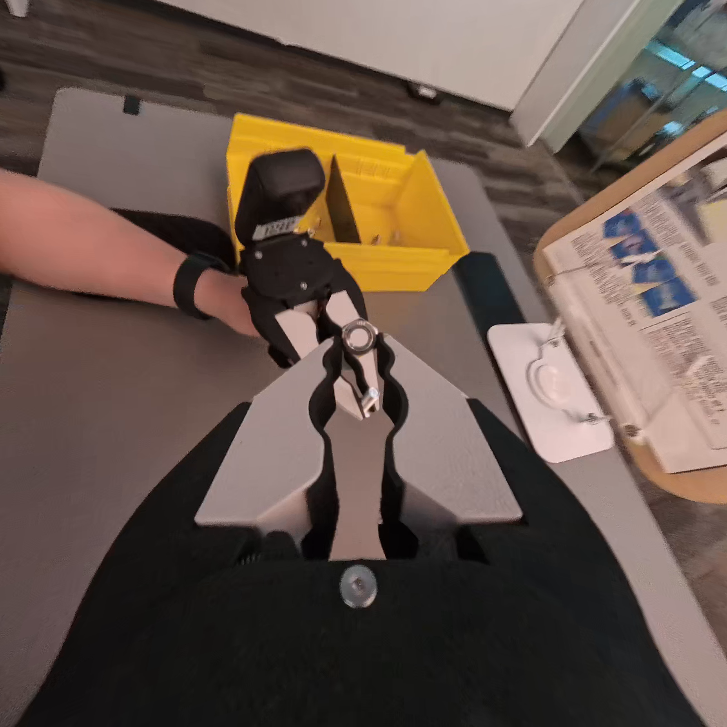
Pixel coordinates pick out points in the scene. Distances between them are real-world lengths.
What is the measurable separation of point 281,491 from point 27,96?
2.199m

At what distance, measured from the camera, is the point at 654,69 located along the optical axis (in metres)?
2.598

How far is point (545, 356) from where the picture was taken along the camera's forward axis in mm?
532

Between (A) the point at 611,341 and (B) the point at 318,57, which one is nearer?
(A) the point at 611,341

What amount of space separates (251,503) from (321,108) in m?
2.558

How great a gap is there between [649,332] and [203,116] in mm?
712

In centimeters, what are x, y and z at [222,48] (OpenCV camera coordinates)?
(-86.9, -192.7, 195.3)

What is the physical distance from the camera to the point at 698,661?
386 millimetres

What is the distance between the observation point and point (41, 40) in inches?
58.72

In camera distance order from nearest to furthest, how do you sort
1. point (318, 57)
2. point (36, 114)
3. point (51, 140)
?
point (51, 140) < point (36, 114) < point (318, 57)

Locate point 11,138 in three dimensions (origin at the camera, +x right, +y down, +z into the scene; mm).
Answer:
(-1355, -865, 1220)

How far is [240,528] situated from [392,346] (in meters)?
0.079

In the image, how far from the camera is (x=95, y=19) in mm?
1681

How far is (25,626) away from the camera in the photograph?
23.1cm

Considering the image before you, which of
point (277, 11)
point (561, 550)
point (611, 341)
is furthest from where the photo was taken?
point (277, 11)

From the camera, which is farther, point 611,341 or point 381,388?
point 611,341

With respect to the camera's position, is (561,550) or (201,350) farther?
(201,350)

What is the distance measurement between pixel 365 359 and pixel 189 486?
7.39 inches

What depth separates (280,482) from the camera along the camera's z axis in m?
0.071

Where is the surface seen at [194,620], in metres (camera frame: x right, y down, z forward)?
(-0.025, 0.038, 0.046)

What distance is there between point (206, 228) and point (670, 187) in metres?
0.532

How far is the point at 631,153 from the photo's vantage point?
292.1 cm

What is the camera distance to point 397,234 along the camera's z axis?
0.545 metres
